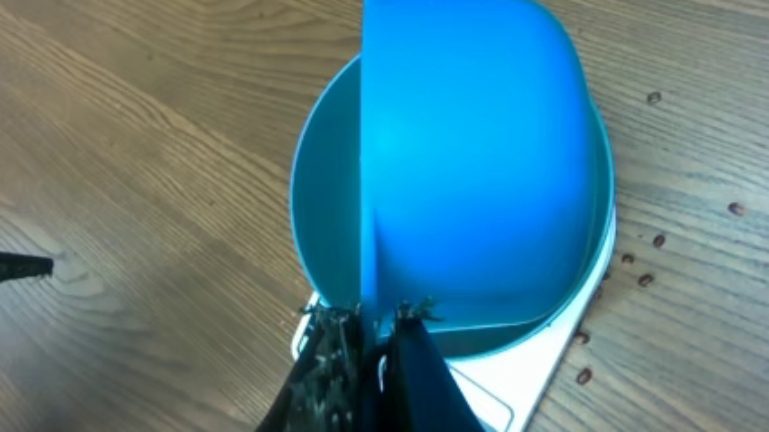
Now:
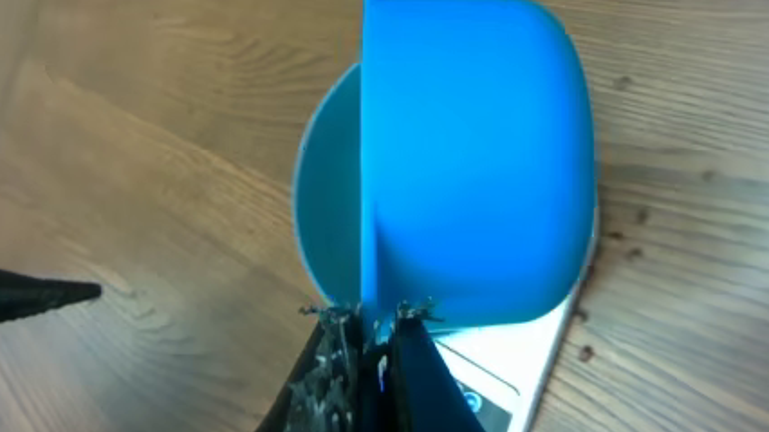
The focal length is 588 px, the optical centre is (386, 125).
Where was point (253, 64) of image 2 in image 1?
[230, 16]
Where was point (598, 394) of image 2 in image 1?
[591, 419]
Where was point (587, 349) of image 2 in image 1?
[586, 372]
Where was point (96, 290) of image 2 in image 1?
[48, 266]
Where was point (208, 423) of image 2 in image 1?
[142, 407]
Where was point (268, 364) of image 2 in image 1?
[219, 349]
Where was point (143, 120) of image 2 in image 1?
[89, 60]
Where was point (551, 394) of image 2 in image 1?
[542, 415]
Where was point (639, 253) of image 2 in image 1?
[651, 279]
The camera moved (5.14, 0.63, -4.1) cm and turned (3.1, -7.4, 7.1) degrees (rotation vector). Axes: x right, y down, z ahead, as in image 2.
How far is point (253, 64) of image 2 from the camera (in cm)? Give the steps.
Match in image 1: (230, 16)
Lens distortion: small
Without the rotation = (230, 16) rotated by (-3.1, 7.4, -7.1) degrees = (300, 66)
Shift in x = 300 − 253 = 47 px
Pixels from centre = 300 − 386 = -86 px
Depth = (focal length × move right − pixels from centre × move ahead) / shift = (588 × 5.14 − (-86) × (-4.1)) / 47 = (3022.32 − 352.6) / 47 = 2669.72 / 47 = 56.8 cm
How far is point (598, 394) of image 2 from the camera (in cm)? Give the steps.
Match in image 1: (591, 419)
Lens distortion: small
Without the rotation = (591, 419) rotated by (-3.1, 7.4, -7.1) degrees = (729, 444)
Shift in x = 729 − 598 = 131 px
Pixels from centre = 729 − 386 = 343 px
Depth = (focal length × move right − pixels from centre × move ahead) / shift = (588 × 5.14 − 343 × (-4.1)) / 131 = (3022.32 − (-1406.3)) / 131 = 4428.62 / 131 = 33.8 cm
